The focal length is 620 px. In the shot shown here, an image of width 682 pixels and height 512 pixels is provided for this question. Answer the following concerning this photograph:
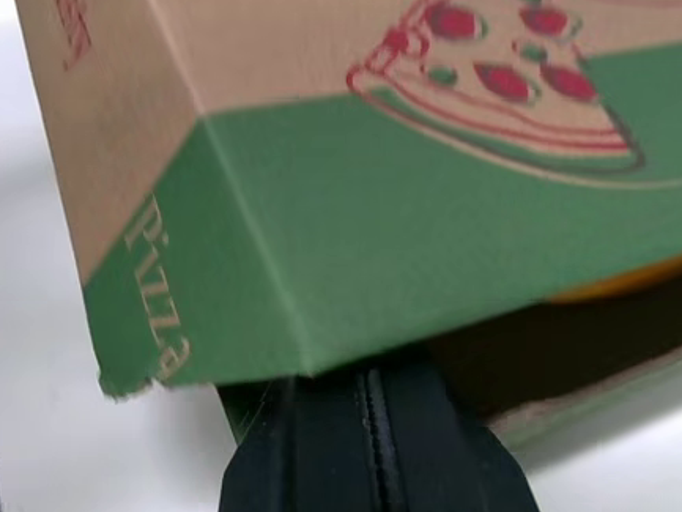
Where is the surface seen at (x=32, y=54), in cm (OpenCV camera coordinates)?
(-7.0, -4.6, 13.8)

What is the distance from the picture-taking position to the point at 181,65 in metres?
0.094

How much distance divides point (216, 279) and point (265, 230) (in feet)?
0.035

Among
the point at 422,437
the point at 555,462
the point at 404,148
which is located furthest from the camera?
the point at 555,462

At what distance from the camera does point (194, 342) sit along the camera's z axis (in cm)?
8.5

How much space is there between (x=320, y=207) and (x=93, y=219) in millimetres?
52

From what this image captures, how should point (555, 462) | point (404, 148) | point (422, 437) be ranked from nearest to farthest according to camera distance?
point (422, 437) → point (404, 148) → point (555, 462)

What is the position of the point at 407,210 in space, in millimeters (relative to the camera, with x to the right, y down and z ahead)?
(9, -6, 83)

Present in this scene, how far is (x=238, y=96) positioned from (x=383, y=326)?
0.139ft

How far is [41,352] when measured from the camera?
7.23 inches

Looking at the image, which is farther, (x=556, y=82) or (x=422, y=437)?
(x=556, y=82)

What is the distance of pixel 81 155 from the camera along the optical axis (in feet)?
0.381

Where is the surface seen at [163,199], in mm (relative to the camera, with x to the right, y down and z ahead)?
(-27, -9, 94)

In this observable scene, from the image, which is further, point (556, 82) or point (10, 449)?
point (10, 449)

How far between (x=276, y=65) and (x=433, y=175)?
0.100 feet

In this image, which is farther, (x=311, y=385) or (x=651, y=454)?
(x=651, y=454)

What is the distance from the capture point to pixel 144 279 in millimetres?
97

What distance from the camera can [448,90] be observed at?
0.335 feet

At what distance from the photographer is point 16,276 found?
0.198 metres

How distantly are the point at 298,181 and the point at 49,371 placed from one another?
0.135m

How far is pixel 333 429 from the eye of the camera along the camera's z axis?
0.218 ft

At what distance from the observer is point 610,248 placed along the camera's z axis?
3.45 inches
